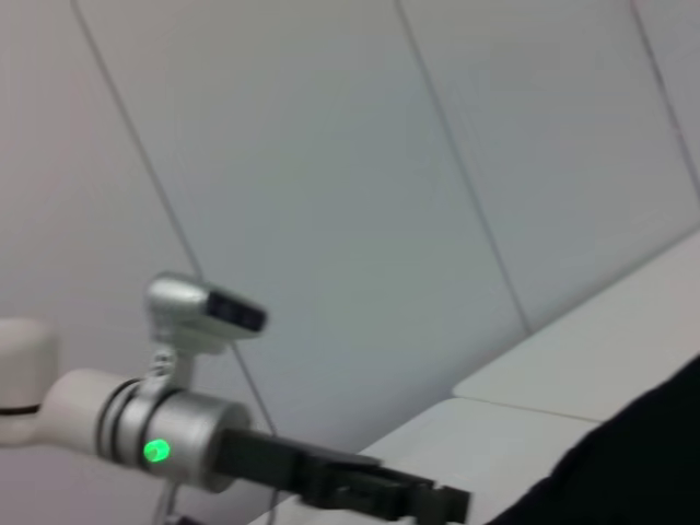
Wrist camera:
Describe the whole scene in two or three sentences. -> A pale robot arm with a black gripper reaches in from the left, in front of a light grey wall with dark seams. White flat surfaces run along the wall at a tilt, and a large black shape fills the lower right corner. The view is slanted and slightly blurry.
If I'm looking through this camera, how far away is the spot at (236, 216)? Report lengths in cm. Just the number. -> 82.6
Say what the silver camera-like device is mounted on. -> The robot arm, near its wrist.
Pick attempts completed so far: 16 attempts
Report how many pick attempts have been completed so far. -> 16 attempts
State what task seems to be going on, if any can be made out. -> No clear task; the gripper isn't visibly holding anything.
